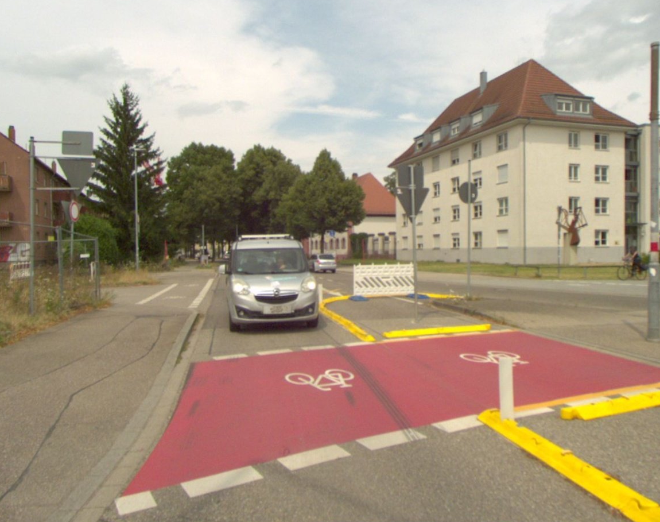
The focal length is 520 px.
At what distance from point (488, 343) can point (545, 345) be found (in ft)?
2.85

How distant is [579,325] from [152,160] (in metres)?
52.3

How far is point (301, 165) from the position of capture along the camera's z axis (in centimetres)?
6872

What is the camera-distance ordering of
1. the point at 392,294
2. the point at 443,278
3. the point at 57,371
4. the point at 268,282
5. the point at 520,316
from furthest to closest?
the point at 443,278, the point at 392,294, the point at 520,316, the point at 268,282, the point at 57,371

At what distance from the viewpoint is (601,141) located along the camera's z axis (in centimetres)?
4397

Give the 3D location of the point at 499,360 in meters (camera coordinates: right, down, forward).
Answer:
(2.35, 1.38, 7.21)

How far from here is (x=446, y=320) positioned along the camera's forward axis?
11282 mm

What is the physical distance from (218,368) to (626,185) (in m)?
46.3

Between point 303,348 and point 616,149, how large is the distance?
44.5 metres

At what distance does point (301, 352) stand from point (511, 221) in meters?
37.9

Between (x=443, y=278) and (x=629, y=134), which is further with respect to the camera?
(x=629, y=134)

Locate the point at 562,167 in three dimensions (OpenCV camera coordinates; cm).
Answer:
(1894, -758, 4262)

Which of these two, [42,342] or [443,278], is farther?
[443,278]

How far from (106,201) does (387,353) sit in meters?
55.5

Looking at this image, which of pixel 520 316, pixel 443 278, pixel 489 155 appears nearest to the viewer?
pixel 520 316

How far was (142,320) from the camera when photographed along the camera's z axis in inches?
475

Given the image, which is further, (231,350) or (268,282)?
(268,282)

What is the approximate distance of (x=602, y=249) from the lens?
144 feet

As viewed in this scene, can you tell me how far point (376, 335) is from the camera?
31.3 ft

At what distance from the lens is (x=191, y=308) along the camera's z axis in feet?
51.9

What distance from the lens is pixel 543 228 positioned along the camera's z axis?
42.1m

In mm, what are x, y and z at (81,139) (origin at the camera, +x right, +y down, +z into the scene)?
(-4654, -2270, 9783)

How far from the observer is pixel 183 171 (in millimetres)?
73525
